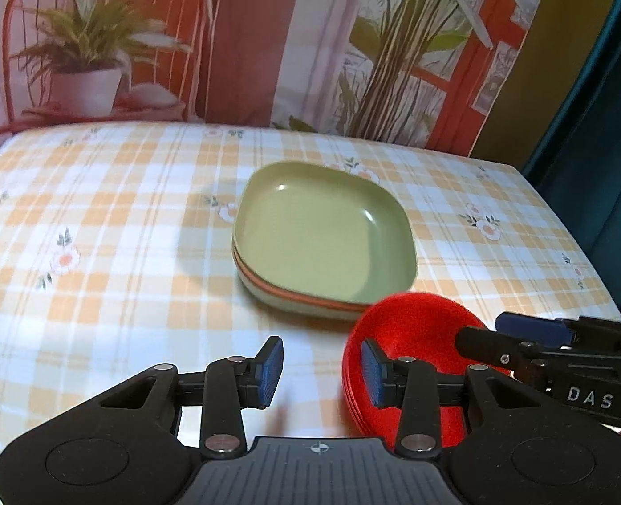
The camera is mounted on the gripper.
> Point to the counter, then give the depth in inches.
(104, 241), 9.5 inches
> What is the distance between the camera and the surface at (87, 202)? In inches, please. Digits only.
10.5
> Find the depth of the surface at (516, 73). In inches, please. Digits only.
17.1
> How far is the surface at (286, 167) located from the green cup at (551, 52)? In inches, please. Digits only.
no green cup visible
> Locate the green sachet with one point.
no green sachet in view
